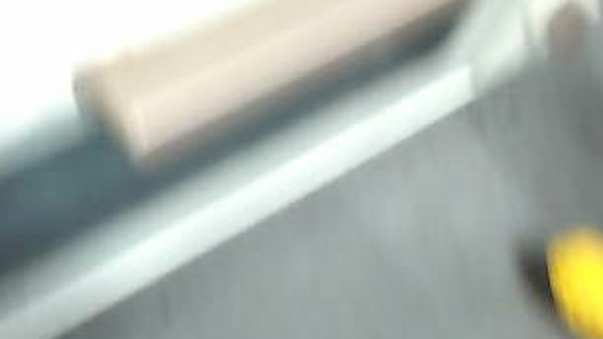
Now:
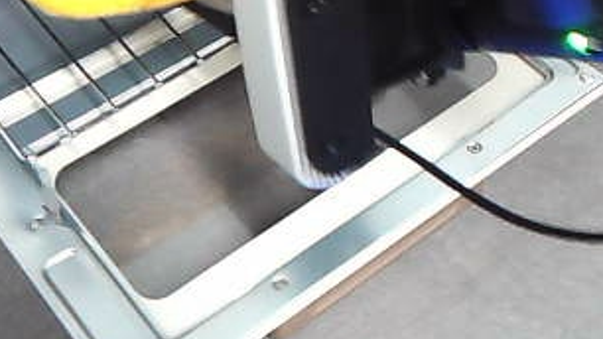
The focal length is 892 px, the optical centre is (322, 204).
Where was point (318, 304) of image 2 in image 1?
out of view
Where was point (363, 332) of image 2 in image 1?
out of view
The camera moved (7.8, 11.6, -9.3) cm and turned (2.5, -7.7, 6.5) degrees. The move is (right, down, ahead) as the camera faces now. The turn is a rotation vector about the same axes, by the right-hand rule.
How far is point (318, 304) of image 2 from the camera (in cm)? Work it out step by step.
Match in image 1: out of view, so can't triangulate
Estimated depth ≈ 42.8 cm
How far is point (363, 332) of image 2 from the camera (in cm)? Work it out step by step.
Match in image 1: out of view, so can't triangulate
Estimated depth ≈ 42.9 cm
